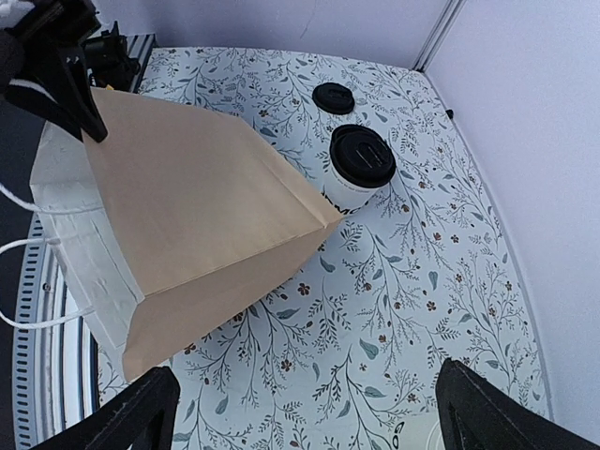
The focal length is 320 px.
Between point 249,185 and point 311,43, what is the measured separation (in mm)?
621

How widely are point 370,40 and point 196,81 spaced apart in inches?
18.67

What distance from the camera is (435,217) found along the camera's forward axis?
532 millimetres

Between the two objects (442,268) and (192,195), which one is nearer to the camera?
(192,195)

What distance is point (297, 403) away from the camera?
34.8 centimetres

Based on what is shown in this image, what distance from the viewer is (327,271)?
44.2 cm

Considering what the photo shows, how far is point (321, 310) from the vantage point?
0.413 m

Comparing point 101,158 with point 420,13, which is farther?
point 420,13

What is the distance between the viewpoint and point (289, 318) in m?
0.399

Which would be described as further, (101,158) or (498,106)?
(498,106)

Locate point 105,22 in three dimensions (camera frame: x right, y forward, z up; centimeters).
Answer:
(-47.3, 56.3, 48.4)

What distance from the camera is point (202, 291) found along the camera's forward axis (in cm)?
20.1

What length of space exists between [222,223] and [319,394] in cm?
26.1

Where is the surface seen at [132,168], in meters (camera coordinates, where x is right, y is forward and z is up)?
(-0.118, 0.200, 0.038)

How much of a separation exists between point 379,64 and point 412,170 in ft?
1.155

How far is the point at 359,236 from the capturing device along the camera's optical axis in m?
0.480

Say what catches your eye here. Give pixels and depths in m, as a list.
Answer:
- takeout coffee (361, 167): 0.383 m
- brown paper bag (187, 206): 0.218 m

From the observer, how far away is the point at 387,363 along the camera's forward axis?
395 millimetres
